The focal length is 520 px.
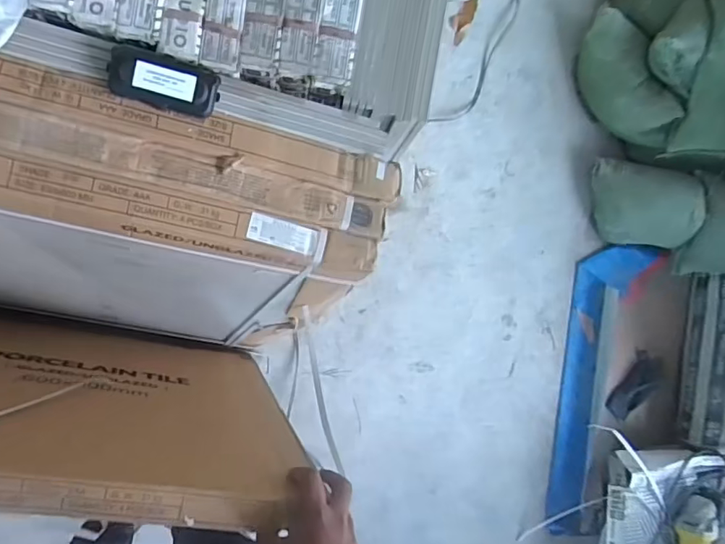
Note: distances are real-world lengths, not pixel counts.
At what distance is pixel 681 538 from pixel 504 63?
47.16 inches

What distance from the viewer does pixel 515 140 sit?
1.353 m

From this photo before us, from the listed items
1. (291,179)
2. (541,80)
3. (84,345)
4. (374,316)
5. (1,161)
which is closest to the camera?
(1,161)

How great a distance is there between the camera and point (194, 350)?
0.981 meters

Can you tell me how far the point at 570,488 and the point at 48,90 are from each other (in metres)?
1.466

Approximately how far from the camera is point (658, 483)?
136.0 cm

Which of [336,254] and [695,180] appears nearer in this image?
[336,254]

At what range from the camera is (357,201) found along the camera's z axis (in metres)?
0.612

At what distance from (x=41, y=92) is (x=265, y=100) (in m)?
0.223

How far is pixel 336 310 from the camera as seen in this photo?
3.965 feet

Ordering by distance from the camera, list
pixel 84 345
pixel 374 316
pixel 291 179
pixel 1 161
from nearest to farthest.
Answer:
1. pixel 1 161
2. pixel 291 179
3. pixel 84 345
4. pixel 374 316

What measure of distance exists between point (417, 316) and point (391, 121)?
721 millimetres

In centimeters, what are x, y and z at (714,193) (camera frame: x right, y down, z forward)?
(82.3, -19.0, 138.0)

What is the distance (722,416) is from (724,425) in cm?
2.1

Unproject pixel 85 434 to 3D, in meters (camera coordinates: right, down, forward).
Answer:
(-0.334, 0.194, 0.588)

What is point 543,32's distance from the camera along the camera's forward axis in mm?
1353

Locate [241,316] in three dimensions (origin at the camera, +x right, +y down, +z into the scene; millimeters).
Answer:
(-204, 72, 840)

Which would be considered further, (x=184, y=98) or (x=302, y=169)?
(x=302, y=169)

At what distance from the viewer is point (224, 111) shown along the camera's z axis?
53.4 centimetres

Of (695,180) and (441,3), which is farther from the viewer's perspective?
(695,180)

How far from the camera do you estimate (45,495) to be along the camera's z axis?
466mm

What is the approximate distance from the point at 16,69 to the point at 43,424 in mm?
386

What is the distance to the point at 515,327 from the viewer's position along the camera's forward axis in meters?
1.389
